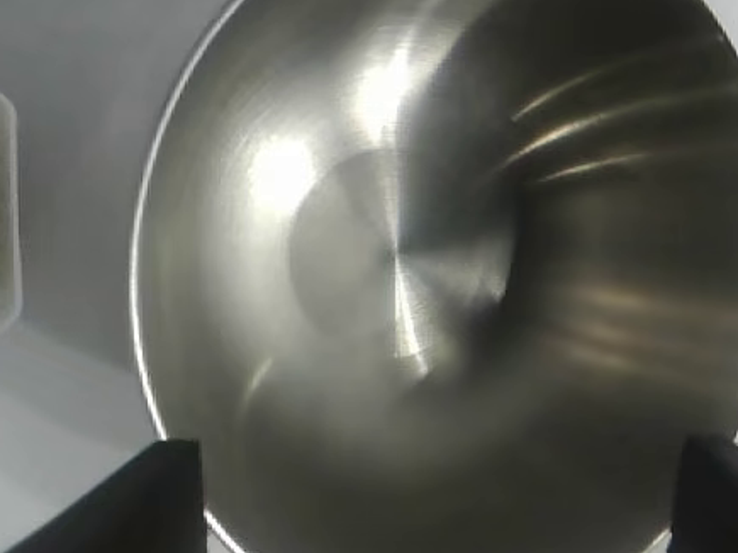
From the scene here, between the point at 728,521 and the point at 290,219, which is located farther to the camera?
the point at 290,219

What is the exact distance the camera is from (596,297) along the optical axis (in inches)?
12.40

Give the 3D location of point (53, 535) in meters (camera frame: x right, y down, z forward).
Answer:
(-0.033, 0.027, 0.096)

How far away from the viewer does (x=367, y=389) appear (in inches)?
12.70

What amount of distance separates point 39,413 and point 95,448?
2.2 cm

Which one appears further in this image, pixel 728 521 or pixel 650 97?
pixel 650 97

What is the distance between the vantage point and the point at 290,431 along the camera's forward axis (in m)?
0.30

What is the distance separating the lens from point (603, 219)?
31.0 cm

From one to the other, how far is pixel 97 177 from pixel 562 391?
0.17 meters

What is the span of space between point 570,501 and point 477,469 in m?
0.04

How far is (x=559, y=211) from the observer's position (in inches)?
12.63

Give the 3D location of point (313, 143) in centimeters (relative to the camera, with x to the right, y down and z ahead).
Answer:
(-1.9, -4.6, 30.7)

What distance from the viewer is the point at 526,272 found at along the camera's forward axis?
0.33 m

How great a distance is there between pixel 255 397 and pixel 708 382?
153 mm

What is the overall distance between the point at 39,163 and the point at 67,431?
0.09 m

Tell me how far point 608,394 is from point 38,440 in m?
0.19

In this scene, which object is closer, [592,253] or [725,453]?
[725,453]

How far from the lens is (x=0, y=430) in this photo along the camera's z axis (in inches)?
11.50

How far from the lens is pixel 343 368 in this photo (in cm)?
32.1

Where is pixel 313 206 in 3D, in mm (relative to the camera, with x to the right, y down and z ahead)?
(-19, -24, 311)

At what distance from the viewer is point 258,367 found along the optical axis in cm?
30.5
